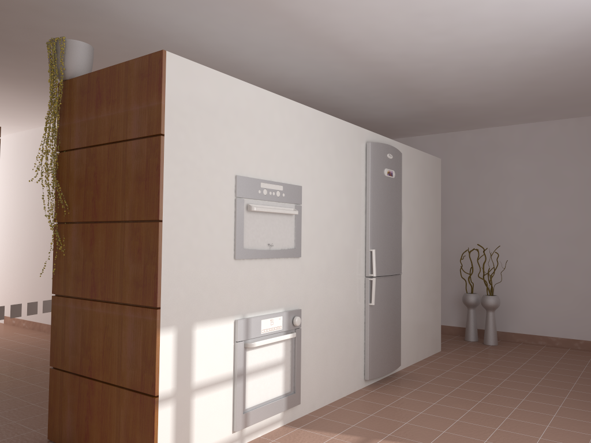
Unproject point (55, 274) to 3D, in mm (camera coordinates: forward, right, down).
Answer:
(2848, -1338, 294)

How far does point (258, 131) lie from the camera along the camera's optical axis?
9.65ft

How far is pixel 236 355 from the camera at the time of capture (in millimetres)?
2736

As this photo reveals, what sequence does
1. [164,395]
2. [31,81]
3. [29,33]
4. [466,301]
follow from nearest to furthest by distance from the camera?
[164,395] → [29,33] → [31,81] → [466,301]

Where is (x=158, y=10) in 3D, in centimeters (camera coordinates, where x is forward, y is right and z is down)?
(308, -83, -127)

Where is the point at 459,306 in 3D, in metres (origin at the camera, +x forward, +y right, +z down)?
(6.23, 2.00, 1.03)

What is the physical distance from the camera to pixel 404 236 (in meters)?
4.58

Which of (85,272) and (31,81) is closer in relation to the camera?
(85,272)

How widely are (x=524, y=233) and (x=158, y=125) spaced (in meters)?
4.78

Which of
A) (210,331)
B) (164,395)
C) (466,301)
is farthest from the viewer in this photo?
(466,301)

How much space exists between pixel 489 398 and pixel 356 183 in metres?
1.83

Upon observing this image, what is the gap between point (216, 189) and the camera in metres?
2.66

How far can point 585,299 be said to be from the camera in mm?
5454

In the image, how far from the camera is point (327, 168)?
3.54 metres

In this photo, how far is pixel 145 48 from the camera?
3697 millimetres

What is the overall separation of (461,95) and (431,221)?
1245 mm

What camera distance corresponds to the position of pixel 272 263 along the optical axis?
3.03 m

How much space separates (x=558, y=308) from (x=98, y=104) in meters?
5.13

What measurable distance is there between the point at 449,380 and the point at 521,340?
2.12m

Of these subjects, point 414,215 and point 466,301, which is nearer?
point 414,215

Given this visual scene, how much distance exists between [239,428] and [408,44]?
107 inches

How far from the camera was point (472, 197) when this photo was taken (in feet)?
20.3

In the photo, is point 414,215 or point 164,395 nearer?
point 164,395
